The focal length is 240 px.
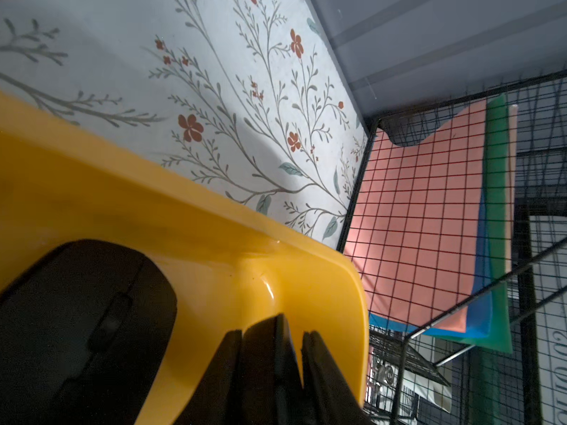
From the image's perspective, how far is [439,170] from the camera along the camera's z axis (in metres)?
0.248

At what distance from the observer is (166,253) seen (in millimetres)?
107

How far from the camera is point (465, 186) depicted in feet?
0.720

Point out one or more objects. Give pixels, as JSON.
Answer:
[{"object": "black mouse", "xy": [74, 323]}]

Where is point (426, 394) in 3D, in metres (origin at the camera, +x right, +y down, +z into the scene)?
(0.193, 0.228, 0.333)

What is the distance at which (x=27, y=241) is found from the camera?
0.245ft

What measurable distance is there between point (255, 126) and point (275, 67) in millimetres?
51

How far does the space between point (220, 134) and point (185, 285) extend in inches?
3.26

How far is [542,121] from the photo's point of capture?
24.6 centimetres

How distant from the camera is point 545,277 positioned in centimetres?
31.4

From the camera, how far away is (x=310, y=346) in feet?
0.274

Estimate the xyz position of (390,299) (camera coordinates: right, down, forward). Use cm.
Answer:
(8.9, 6.8, 20.5)

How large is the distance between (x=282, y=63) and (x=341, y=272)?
153 mm

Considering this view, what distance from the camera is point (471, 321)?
16.8 cm

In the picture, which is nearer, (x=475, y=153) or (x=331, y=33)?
(x=475, y=153)

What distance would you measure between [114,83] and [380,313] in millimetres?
229

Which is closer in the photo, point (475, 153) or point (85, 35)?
point (85, 35)

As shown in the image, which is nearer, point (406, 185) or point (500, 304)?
point (500, 304)
